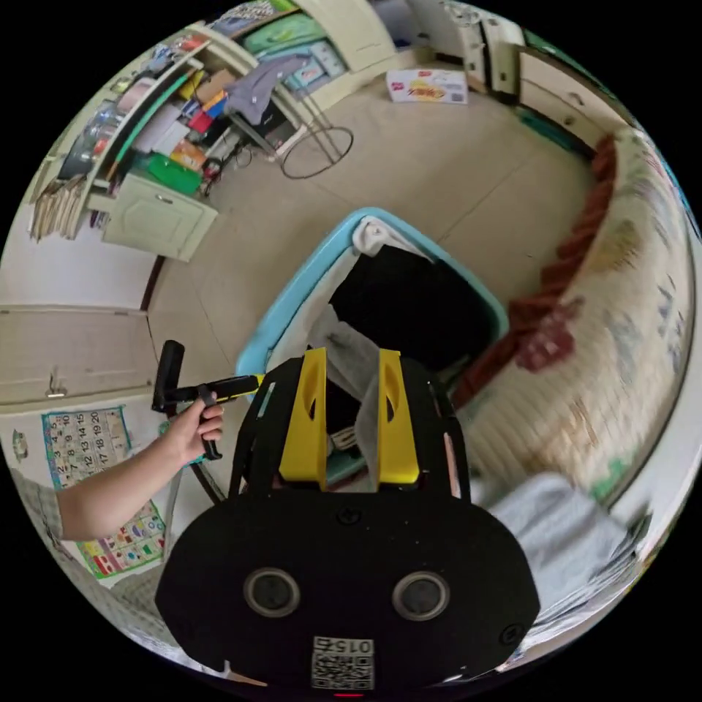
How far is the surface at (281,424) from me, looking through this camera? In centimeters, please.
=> ~7.5 centimeters.
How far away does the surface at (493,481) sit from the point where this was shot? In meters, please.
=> ~0.123 meters.
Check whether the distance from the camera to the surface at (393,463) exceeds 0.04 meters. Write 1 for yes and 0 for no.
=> 1
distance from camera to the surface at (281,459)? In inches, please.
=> ~2.5 inches.
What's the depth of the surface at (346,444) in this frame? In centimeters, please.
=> ~35.3 centimeters.
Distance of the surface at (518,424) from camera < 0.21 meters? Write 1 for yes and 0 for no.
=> 1
